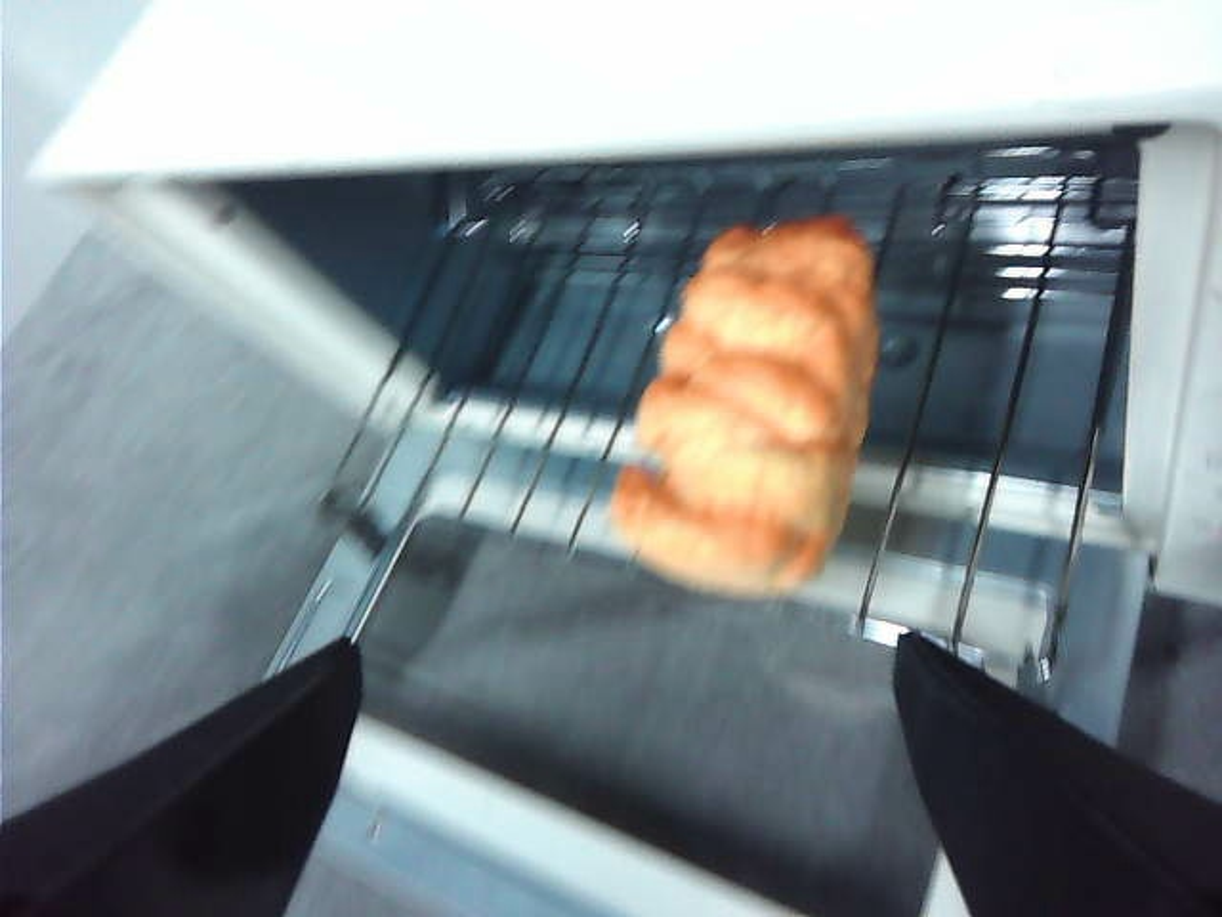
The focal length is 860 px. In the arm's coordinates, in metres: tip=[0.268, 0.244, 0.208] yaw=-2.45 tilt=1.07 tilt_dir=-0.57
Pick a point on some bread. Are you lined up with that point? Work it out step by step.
Bread: pixel (755, 413)
Where the gripper would land if it went straight down: (923, 876)
Error right in the picture ≈ 0.004 m
Error up in the picture ≈ 0.082 m
Picture right, in the arm's axes = (cos(yaw), sin(yaw)) = (cos(-2.45), sin(-2.45)) = (-0.770, -0.638)
Picture up, in the arm's axes = (-sin(yaw), cos(yaw)) = (0.638, -0.770)
Move = error right × picture right + error up × picture up = 0.004 × (-0.770, -0.638) + 0.082 × (0.638, -0.770) = (0.049, -0.066) m
Target = tip + move = (0.268, 0.244) + (0.049, -0.066) = (0.317, 0.178) m
Length of the move = √(0.049² + (-0.066)²) = 0.082 m
Lined up (within 0.02 m)? 0.082 ≥ 0.02, so no
